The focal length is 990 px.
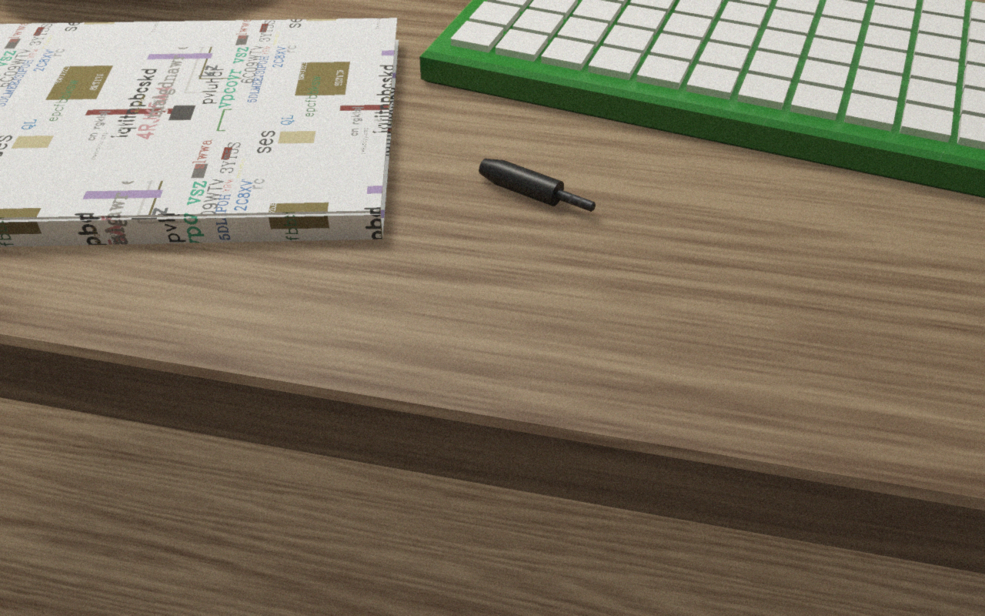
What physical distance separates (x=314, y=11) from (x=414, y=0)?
0.05 meters

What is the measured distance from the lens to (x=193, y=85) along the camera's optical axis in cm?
37.5

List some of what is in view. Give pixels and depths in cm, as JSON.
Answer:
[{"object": "plug", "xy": [530, 183], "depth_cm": 33.4}]

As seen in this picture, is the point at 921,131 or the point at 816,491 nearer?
the point at 816,491

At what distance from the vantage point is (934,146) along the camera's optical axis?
33.8cm

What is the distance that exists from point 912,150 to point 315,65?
8.74 inches

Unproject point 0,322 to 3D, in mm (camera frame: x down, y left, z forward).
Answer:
(4, 147, 295)

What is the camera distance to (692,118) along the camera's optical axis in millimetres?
361

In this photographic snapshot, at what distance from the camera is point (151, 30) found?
0.41 metres

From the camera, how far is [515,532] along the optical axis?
1.14 metres

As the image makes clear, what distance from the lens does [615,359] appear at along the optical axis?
0.28m

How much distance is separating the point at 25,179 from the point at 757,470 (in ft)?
0.82

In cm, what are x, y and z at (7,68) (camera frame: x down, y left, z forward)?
(-9.3, 18.9, 38.4)

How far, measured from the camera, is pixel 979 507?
0.25 meters

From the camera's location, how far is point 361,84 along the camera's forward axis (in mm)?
375

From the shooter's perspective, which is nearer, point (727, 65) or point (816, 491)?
point (816, 491)

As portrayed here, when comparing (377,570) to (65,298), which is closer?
(65,298)

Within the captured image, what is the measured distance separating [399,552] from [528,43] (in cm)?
83.7
